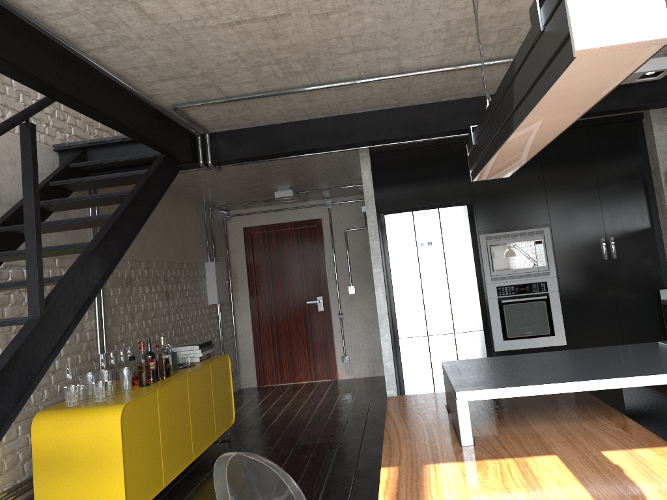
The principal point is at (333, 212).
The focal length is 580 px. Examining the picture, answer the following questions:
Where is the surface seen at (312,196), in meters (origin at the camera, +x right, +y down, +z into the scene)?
(-0.28, -0.22, 7.68)

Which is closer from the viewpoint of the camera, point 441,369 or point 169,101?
point 169,101

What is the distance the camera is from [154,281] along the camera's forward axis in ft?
18.3

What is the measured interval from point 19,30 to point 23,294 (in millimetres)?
2030

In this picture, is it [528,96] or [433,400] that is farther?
[433,400]

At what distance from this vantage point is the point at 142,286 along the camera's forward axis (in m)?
5.32

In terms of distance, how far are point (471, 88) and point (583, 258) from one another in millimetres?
2009

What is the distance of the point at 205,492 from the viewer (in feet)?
13.1

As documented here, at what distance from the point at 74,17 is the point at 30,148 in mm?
548

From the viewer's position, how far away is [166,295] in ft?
19.0

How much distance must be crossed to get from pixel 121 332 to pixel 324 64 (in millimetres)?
3066

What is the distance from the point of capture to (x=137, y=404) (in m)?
3.55

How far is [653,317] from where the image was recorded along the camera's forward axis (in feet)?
15.4

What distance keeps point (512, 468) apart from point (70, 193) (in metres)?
3.26

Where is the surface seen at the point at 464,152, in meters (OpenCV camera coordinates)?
(1.14, -0.52, 5.01)

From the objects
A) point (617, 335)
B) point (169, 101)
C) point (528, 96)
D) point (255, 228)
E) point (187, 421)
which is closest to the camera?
point (528, 96)

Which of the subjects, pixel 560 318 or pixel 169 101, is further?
pixel 560 318

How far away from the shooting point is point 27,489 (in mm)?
3380

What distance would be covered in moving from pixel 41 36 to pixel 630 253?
4.50m

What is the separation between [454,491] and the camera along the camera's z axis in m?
1.64

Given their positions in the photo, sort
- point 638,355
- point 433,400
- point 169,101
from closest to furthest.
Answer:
1. point 638,355
2. point 433,400
3. point 169,101

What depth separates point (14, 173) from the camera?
366cm

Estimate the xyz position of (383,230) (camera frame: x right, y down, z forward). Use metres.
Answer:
(0.48, 0.17, 5.50)
